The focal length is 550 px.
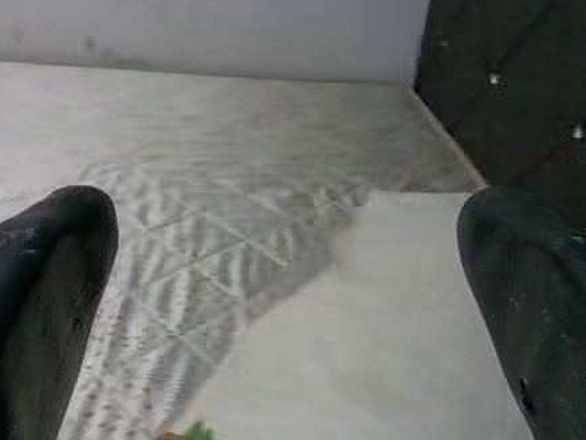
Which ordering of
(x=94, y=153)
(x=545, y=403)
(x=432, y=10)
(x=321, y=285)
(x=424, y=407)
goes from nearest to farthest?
(x=545, y=403)
(x=424, y=407)
(x=321, y=285)
(x=94, y=153)
(x=432, y=10)

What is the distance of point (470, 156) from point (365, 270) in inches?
24.14

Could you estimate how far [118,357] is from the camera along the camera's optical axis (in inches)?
21.85

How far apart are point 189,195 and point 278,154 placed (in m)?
0.21

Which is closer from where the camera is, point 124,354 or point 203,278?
point 124,354

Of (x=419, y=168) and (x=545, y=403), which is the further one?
(x=419, y=168)

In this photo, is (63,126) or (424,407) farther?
(63,126)

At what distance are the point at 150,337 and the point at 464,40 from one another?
83.0cm

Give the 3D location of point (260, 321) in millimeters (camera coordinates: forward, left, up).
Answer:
(453, 27, -82)

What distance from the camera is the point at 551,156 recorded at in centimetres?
77.7

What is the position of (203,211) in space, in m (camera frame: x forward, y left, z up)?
(0.803, 0.132, 0.013)

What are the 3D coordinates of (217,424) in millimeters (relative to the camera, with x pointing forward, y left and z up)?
(355, 48, -130)

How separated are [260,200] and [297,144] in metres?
0.22

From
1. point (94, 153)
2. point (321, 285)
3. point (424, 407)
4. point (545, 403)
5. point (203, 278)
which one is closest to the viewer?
point (545, 403)

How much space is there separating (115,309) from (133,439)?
0.17 meters

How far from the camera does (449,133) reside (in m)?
1.11

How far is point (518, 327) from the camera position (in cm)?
8.4

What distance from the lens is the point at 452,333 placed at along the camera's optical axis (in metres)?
0.41

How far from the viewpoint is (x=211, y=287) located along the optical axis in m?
0.66

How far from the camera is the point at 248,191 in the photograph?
2.839 feet

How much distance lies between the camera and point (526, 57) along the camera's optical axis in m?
0.85

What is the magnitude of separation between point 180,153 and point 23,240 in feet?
2.96

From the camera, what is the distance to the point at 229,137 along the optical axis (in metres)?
1.02
